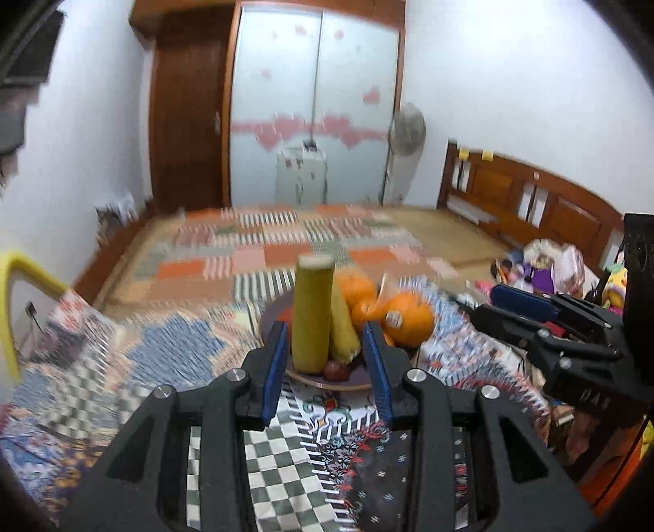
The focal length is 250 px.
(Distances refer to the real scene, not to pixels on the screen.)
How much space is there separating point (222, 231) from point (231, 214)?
0.217m

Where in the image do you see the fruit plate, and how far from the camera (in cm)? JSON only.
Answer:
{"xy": [324, 384], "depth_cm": 22.2}

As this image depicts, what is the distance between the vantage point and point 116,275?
665 millimetres

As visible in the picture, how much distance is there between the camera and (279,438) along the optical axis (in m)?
0.186

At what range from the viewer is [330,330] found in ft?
0.829

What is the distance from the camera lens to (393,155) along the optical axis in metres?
1.951

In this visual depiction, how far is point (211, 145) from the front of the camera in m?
2.196

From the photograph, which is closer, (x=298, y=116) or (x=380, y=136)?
(x=298, y=116)

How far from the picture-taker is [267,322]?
0.970 feet

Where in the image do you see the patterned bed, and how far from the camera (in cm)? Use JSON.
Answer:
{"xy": [286, 262], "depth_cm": 84.6}

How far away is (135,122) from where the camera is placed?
5.506 ft

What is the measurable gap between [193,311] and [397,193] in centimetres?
220.1

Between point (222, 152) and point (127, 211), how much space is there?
2.913 feet

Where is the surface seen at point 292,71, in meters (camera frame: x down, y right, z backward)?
(-1.601, -0.298, -1.622)

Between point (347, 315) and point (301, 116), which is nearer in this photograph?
point (347, 315)

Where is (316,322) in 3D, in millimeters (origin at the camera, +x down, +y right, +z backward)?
(54, -10, -230)

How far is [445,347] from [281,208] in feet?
4.011

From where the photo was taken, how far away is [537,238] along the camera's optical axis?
982 millimetres

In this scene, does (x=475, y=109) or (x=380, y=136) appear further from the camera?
(x=380, y=136)
